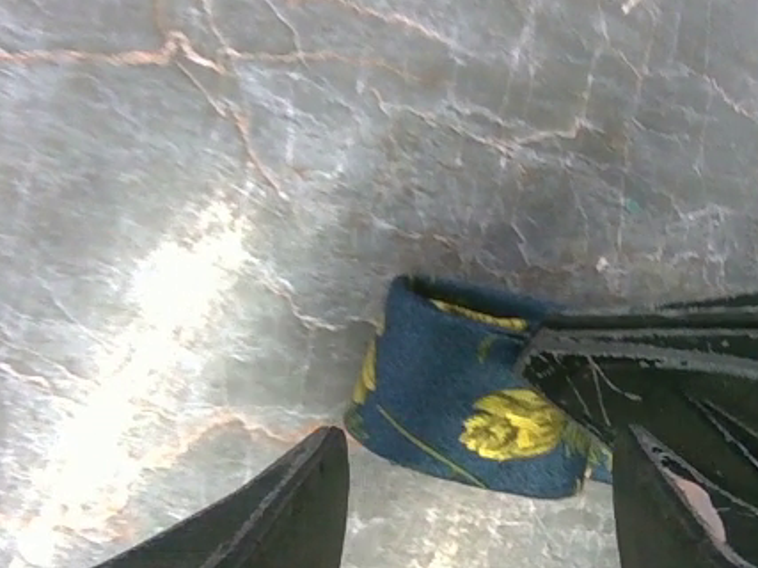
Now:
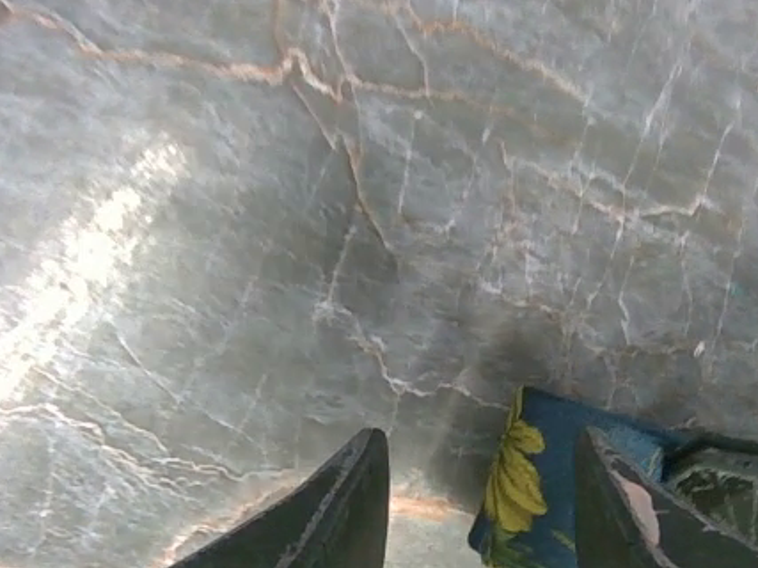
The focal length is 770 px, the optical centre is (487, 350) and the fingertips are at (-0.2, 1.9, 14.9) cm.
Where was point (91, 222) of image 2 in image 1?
[20, 202]
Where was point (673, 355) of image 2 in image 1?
[576, 272]
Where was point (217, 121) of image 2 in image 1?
[116, 103]
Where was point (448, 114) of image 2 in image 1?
[322, 72]
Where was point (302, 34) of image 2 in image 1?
[181, 18]
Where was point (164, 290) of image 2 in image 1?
[88, 254]
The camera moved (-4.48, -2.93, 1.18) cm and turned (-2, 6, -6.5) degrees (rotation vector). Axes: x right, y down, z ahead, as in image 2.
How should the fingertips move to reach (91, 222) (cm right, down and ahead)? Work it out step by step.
Same point in image 1: (20, 202)
Lens distortion: small
Without the rotation = (20, 202) rotated by (2, -6, 6.5) degrees = (-79, 101)
Parallax in x = -79 - 91 = -170 px
Pixels from centre = -79 - 487 = -566 px
Depth = (focal length * move right - pixels from centre * move ahead) / parallax = (770 * (-4.48) - (-566) * 1.18) / (-170) = (-3449.6 - (-667.88)) / (-170) = -2781.72 / (-170) = 16.4 cm
Right of the camera = (x - centre x) * depth / focal length = (91 - 487) * 16.4 / 770 = -8.4 cm
Down from the camera = (y - centre y) * depth / focal length = (222 - 350) * 16.4 / 770 = -2.7 cm
Offset = (right, down, depth) - fingertips = (-8.4, -2.7, 16.4) - (-0.2, 1.9, 14.9) = (-8.2, -4.6, 1.5) cm
Between the fingers? no
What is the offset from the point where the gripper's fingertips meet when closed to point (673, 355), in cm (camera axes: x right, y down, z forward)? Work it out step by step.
Same point in image 1: (576, 272)
Lens distortion: small
Without the rotation = (576, 272) rotated by (2, -6, 6.5) degrees = (505, 251)
Parallax in x = 505 - 673 = -168 px
Pixels from centre = 505 - 487 = 18 px
Depth = (focal length * move right - pixels from centre * move ahead) / parallax = (770 * (-4.48) - 18 * 1.18) / (-168) = (-3449.6 - 21.24) / (-168) = -3470.84 / (-168) = 20.7 cm
Right of the camera = (x - centre x) * depth / focal length = (673 - 487) * 20.7 / 770 = 5.0 cm
Down from the camera = (y - centre y) * depth / focal length = (355 - 350) * 20.7 / 770 = 0.1 cm
Offset = (right, down, depth) - fingertips = (5.0, 0.1, 20.7) - (-0.2, 1.9, 14.9) = (5.2, -1.8, 5.8) cm
Between the fingers? no
